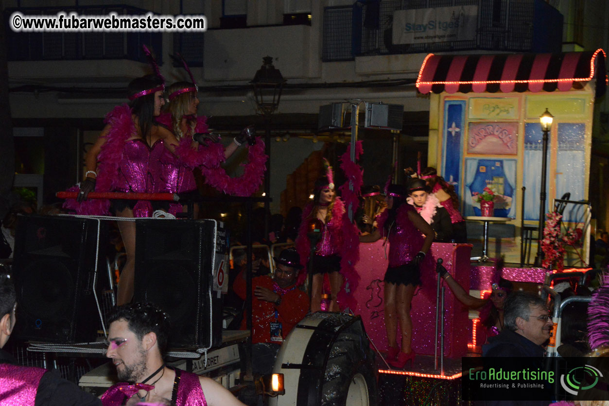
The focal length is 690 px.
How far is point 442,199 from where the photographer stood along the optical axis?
9.72 m

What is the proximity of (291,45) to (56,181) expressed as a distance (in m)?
6.59

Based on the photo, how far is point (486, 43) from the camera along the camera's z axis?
43.8 feet

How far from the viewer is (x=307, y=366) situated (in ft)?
13.2

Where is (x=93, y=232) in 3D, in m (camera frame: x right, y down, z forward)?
(-1.29, 0.18, 4.21)

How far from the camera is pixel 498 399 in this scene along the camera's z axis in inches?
141

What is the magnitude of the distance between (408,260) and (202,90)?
33.5 ft

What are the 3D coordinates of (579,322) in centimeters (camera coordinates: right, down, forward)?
(163, 71, 408)

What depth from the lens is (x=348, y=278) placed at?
7105 millimetres

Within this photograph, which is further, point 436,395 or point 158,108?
point 436,395

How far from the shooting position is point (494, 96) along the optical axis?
12.0 metres

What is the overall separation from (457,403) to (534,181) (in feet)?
22.4

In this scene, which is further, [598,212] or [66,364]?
[598,212]

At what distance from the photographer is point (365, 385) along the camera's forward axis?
14.8 ft

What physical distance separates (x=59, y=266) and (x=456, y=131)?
9.18 meters

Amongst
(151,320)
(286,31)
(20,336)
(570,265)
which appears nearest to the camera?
(151,320)

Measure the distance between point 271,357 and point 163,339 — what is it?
250cm

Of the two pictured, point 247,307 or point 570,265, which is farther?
point 570,265

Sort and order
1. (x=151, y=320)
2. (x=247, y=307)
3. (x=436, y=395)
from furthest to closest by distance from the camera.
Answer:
(x=436, y=395)
(x=247, y=307)
(x=151, y=320)

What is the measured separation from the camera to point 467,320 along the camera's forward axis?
7.39 meters

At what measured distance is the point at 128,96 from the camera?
4.86 meters

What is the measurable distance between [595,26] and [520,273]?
36.1 feet

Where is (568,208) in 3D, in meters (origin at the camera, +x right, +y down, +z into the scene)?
(4.44, 0.09, 11.59)
